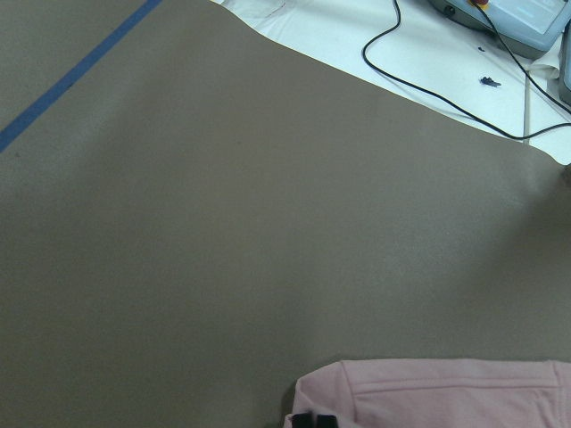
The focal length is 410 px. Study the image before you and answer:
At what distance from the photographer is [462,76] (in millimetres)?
559

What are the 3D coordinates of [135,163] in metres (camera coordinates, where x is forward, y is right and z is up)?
(0.255, -0.093, 0.033)

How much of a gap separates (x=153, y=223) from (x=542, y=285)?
252 mm

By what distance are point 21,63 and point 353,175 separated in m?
0.236

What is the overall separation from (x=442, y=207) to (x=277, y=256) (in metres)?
0.127

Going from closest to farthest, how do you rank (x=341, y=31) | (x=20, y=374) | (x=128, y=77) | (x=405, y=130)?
(x=20, y=374)
(x=128, y=77)
(x=405, y=130)
(x=341, y=31)

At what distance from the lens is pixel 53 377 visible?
0.614 ft

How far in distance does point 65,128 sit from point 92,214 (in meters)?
0.065

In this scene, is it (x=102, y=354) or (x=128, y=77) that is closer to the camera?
(x=102, y=354)

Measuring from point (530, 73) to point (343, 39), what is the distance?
0.282 metres

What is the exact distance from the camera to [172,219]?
0.241 m

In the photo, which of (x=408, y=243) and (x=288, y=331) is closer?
(x=288, y=331)

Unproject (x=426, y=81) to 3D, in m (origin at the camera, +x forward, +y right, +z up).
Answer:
(0.535, 0.182, 0.174)

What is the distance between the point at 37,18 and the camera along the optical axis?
30.1 cm

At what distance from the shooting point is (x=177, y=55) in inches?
12.27

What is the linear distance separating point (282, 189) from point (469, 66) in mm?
441

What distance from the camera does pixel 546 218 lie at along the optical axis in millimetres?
309

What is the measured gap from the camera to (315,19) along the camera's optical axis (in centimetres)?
55.4

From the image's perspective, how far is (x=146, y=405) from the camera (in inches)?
7.48

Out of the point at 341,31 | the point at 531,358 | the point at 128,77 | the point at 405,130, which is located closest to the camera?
the point at 531,358

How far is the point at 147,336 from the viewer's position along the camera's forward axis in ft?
0.674

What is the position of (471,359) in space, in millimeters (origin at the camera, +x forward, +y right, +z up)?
(236, 105, -82)
